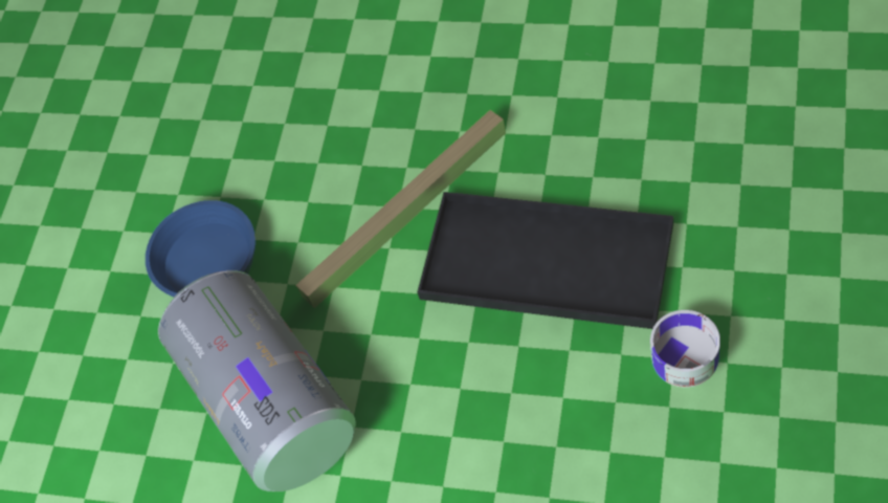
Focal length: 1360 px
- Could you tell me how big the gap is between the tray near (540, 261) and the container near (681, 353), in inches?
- 0.2 inches
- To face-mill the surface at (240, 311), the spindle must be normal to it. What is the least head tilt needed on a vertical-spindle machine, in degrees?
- 26°
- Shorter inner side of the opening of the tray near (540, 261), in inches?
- 2.7 inches
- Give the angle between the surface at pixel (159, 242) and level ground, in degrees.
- 70°
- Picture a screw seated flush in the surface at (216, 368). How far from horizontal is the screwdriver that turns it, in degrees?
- 64°
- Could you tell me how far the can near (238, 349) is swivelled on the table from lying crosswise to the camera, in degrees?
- 55°
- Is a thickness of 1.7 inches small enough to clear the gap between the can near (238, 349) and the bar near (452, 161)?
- No
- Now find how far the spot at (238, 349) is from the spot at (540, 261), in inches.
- 7.7 inches
